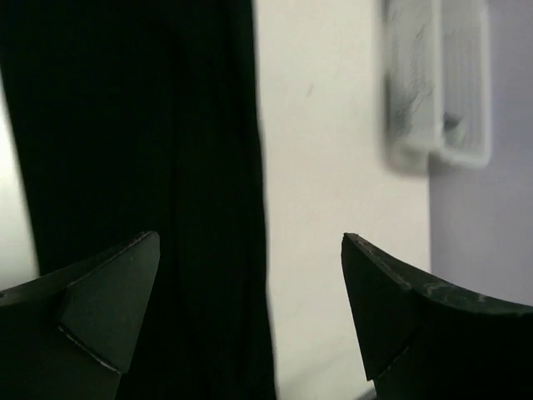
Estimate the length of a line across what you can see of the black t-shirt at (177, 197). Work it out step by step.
Real size ≈ 23.0 cm
Opposite edges: (28, 206), (262, 192)
Size in pixels = √((262 - 28)² + (206 - 192)²) = 234 px
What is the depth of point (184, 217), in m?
0.326
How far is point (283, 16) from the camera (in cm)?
42.8
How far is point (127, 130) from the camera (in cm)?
29.0
